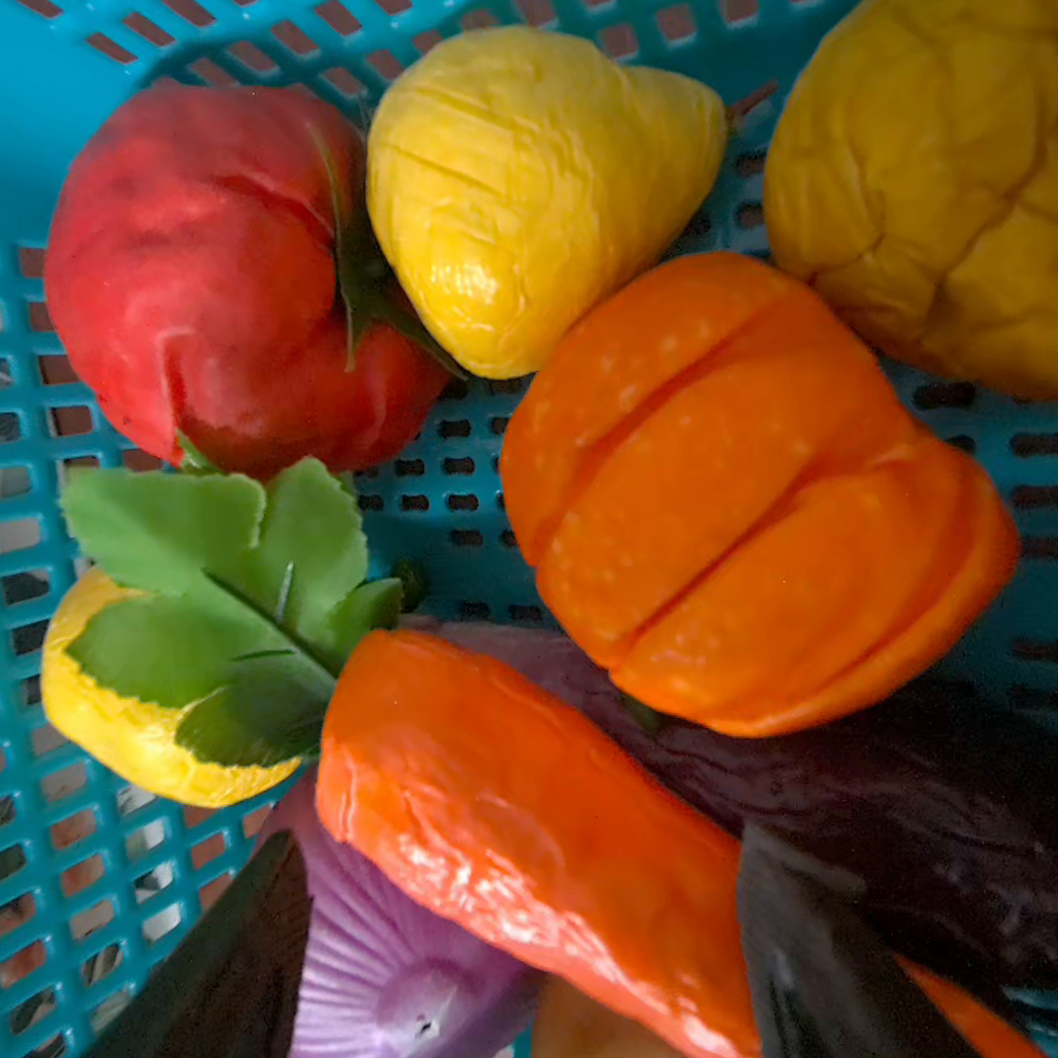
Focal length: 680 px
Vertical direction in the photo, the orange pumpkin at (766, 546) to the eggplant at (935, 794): down.
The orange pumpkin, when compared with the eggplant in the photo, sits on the left.
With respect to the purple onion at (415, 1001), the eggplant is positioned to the right in the frame.
